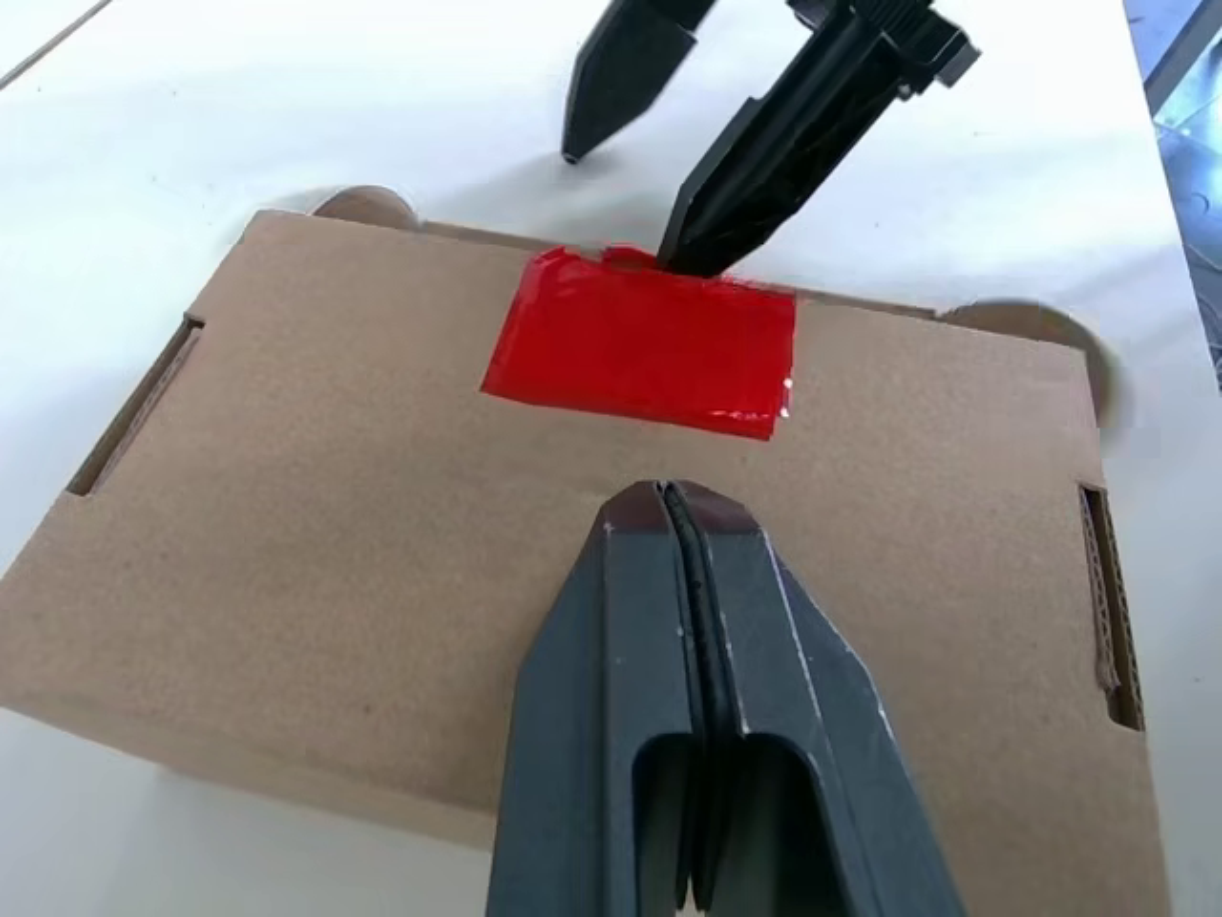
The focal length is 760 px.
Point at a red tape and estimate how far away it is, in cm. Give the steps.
Pixel: (613, 335)
Opposite edges: (508, 315), (791, 358)
Size in pixels = √((791 − 508)² + (358 − 315)²) = 286 px
True size ≈ 4.9 cm
Depth = focal length × true size ÷ size in pixels = 760 × 4.9 ÷ 286 = 13.0 cm
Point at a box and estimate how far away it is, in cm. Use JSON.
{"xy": [287, 587], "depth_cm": 10.1}
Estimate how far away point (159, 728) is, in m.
0.090
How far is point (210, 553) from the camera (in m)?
0.103
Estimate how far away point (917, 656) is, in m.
0.098
